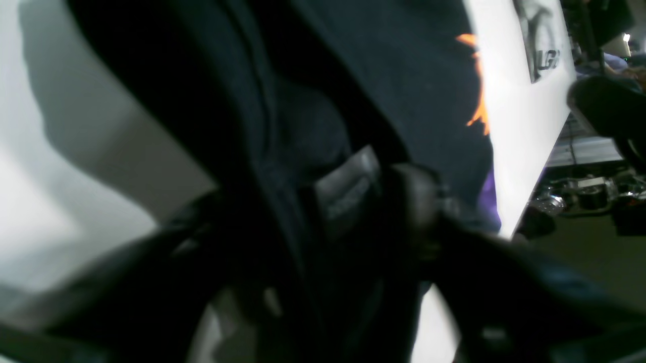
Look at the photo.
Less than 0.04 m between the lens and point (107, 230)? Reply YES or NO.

NO.

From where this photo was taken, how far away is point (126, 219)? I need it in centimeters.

8.9

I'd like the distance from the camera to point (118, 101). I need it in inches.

3.5

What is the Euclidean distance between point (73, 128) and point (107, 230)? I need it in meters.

0.032

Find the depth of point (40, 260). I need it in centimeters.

7.6

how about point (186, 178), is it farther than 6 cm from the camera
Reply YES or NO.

YES.

